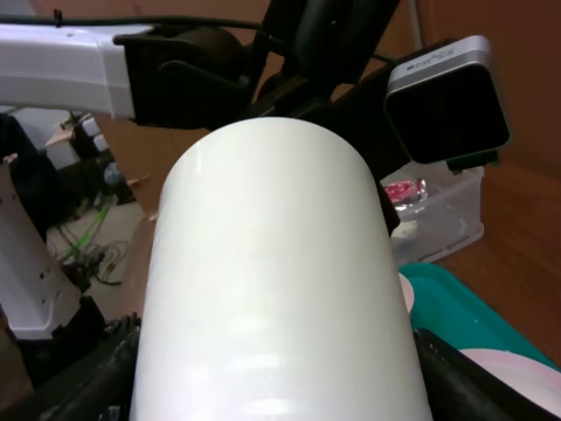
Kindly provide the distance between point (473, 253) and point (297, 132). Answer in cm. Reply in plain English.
roughly 53.6 cm
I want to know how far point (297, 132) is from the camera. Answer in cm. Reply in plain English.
Roughly 10.0 cm from the viewpoint.
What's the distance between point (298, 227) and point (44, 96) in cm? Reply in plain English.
It comes to 26.2 cm.
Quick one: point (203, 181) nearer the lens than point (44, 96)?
yes
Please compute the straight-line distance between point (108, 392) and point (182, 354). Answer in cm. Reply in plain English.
Roughly 1.8 cm in a straight line.
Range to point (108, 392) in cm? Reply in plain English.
The depth is 7.3 cm.
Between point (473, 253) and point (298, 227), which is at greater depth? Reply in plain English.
The more distant is point (473, 253).
